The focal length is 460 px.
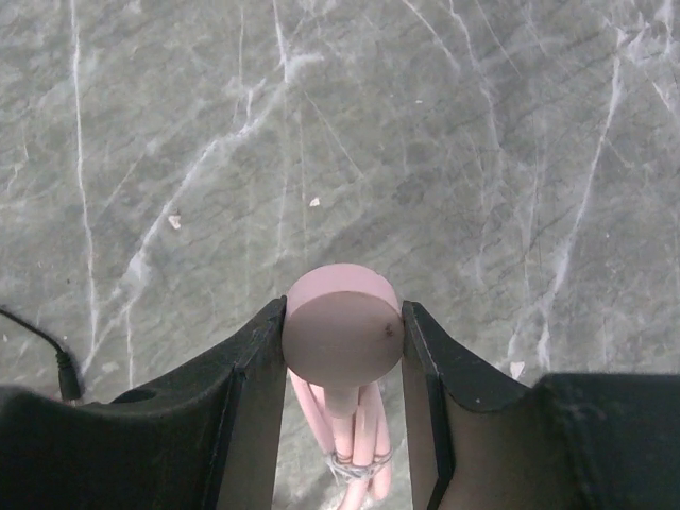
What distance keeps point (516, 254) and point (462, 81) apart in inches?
3.72

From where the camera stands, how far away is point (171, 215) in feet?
0.831

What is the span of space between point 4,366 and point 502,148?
293 millimetres

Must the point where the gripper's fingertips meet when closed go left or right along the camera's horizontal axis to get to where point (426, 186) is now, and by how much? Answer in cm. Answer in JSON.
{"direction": "right", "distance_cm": 4.2}

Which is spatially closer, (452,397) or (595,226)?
(452,397)

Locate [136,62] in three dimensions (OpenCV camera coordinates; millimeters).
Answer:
(-112, -106, 259)

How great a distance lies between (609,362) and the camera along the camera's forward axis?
22.3 cm

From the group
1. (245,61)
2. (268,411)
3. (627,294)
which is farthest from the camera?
(245,61)

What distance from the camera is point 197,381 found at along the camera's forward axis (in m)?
0.083

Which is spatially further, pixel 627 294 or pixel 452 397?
pixel 627 294

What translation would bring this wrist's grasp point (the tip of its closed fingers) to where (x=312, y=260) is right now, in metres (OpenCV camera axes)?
(-0.017, -0.015, 0.093)

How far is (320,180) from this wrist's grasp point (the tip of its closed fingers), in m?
0.111

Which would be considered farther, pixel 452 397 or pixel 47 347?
pixel 47 347

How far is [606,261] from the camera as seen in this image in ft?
0.737

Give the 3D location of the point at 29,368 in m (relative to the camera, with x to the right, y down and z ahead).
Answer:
(-0.169, 0.062, 0.260)

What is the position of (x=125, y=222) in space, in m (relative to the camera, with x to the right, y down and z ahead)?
(-0.116, -0.018, 0.256)

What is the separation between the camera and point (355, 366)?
13.5 centimetres

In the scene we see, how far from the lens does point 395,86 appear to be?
0.241 meters

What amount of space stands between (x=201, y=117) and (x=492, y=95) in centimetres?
15.6

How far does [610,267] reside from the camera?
0.224 meters

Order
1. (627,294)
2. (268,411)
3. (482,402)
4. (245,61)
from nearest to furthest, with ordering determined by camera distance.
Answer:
1. (482,402)
2. (268,411)
3. (627,294)
4. (245,61)

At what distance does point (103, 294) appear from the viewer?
0.256 metres

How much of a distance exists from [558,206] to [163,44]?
23.0 centimetres

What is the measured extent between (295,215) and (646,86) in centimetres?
19.3

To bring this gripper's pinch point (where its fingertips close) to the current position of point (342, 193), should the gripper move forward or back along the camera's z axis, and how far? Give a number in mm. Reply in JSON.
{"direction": "forward", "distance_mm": 93}

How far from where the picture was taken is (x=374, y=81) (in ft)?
0.796

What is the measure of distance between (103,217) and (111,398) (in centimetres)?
9.8
